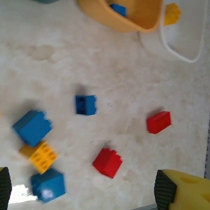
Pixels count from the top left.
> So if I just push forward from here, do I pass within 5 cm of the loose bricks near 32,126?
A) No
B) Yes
A)
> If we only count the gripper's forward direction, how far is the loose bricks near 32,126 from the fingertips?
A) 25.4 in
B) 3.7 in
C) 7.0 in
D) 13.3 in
C)
